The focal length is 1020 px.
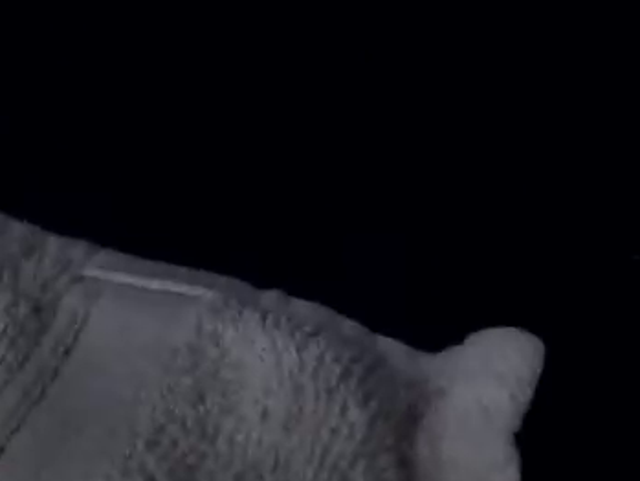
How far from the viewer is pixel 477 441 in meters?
0.134

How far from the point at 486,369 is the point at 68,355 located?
0.224ft

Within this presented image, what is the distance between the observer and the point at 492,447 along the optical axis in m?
0.133

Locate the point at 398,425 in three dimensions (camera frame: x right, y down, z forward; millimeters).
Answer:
(11, 26, 140)

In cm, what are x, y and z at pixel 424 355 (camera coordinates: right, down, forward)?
(1.6, 1.7, 15.3)

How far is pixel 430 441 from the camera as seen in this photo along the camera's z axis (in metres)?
0.139

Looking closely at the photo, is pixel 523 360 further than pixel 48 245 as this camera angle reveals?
No

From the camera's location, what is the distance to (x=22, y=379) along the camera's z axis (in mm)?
159

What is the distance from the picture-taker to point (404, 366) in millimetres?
149

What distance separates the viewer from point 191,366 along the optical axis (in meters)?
0.154

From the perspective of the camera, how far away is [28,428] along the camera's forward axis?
154mm

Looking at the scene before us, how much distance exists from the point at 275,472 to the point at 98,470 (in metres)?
0.028

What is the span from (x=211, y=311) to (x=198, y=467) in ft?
0.088

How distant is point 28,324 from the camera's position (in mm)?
165

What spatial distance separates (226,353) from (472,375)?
0.124 feet

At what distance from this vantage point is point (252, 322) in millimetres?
155

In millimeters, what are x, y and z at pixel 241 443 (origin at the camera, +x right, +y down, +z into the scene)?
(-11, 29, 143)

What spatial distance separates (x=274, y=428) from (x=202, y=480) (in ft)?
0.042
